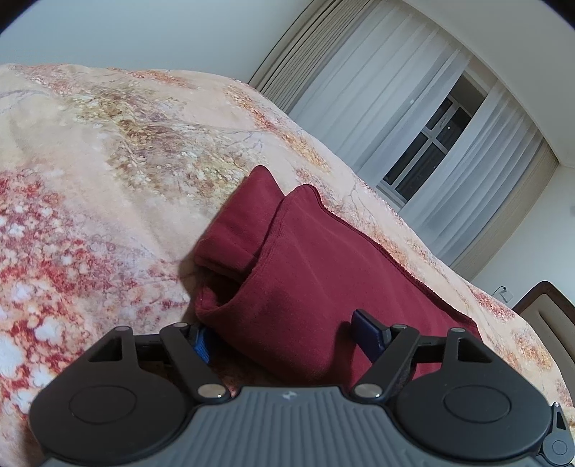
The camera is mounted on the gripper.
(1) point (x=299, y=339) vs point (x=184, y=200), which is further away
Solution: Point (x=184, y=200)
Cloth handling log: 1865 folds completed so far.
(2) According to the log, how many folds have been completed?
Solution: 1865 folds
(3) I want to know how far the floral bedspread near (x=90, y=187) is from the camera. Measure in centimetres.
Solution: 10.9 cm
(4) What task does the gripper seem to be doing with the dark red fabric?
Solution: folding or handling cloth
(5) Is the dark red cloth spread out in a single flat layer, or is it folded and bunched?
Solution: folded and bunched
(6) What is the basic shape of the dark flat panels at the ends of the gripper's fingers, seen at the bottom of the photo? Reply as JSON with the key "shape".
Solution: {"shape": "rounded"}
(7) How far does point (x=279, y=322) lie from the point of view of this shot (centimetres)?
Solution: 11.3 cm
